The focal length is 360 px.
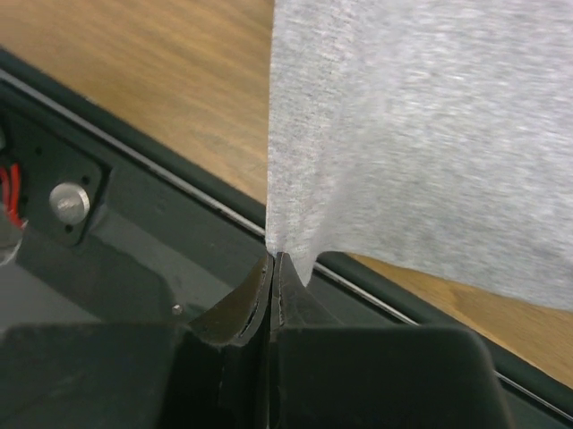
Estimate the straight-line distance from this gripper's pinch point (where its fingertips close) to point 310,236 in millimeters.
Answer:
53

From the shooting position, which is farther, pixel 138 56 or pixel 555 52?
pixel 138 56

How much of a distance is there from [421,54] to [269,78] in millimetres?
83

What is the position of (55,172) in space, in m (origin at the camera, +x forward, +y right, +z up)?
(0.247, -0.164, 0.031)

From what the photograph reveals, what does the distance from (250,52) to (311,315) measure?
172mm

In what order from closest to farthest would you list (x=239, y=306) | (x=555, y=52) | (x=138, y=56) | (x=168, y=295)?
(x=239, y=306), (x=555, y=52), (x=138, y=56), (x=168, y=295)

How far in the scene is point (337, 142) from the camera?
19.8 cm

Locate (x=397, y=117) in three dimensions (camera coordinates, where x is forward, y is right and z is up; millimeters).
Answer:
(196, 61, 55)

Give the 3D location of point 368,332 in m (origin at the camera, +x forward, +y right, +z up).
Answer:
(0.033, 0.008, -0.011)

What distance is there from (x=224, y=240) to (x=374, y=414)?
0.700 ft

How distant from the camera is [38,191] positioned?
25.4cm

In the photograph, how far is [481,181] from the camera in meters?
0.196

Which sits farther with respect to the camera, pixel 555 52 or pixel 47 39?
pixel 47 39

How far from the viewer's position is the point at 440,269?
21.2 centimetres

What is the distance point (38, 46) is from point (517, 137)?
11.83 inches

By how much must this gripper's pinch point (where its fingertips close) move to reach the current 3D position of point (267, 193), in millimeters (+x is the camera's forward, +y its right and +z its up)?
(73, -8, 34)

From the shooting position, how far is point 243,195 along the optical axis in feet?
0.744

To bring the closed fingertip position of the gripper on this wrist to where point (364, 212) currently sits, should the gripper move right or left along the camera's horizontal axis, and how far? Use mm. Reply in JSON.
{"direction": "right", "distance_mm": 50}

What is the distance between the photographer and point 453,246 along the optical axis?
20.7cm

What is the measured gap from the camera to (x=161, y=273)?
0.825 ft

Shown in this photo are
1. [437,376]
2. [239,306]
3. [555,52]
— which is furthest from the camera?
[555,52]

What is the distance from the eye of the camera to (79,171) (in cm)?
24.3

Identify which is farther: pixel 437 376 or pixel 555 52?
pixel 555 52

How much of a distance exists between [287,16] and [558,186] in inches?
6.80

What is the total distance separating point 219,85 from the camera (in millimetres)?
213

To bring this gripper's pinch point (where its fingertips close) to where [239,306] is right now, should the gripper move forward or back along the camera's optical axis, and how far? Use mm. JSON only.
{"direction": "back", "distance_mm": 59}

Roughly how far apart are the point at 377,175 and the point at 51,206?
23.0 centimetres
